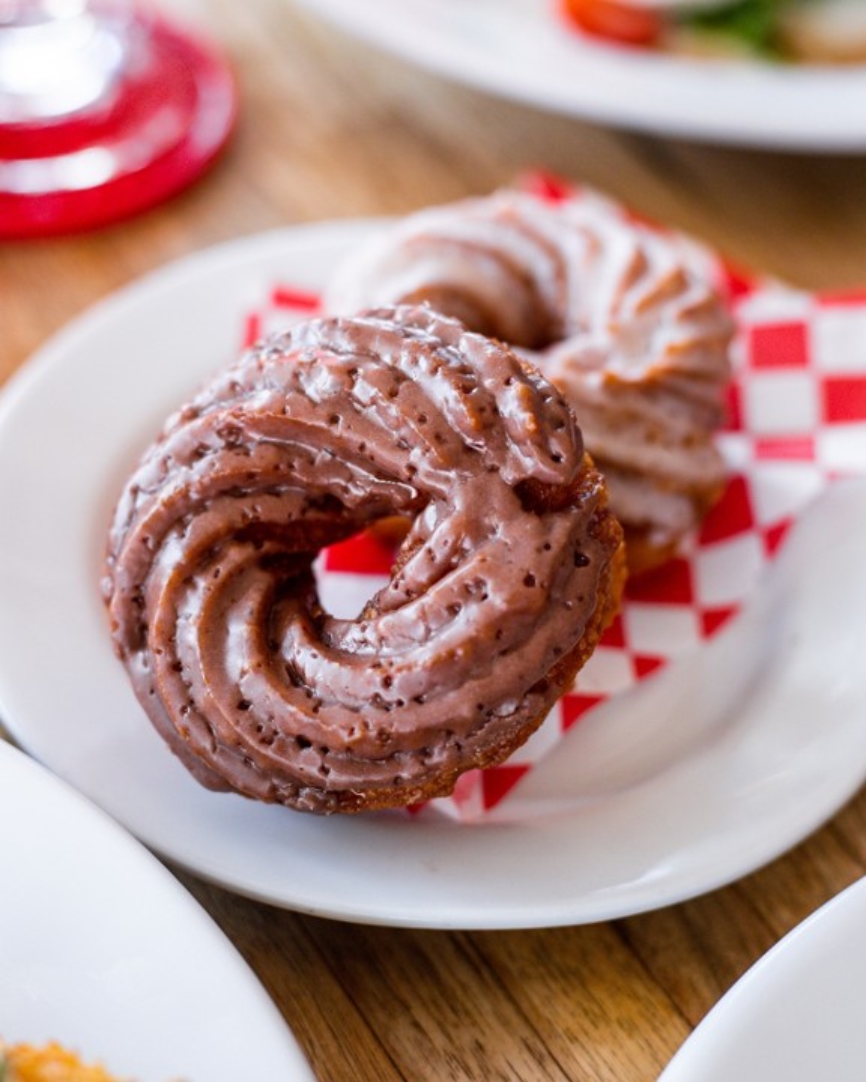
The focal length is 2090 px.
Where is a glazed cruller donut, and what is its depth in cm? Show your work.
Pixel: (438, 601)
Edges: (158, 728), (560, 398)
Apparent size = √((560 − 158)² + (728 − 398)²) = 520 px
True size ≈ 8.5 cm
Depth = focal length × true size / apparent size = 2090 × 8.5 / 520 = 34.2 cm
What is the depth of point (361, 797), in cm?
34.7
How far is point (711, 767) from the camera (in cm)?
37.5
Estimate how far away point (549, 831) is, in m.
0.365
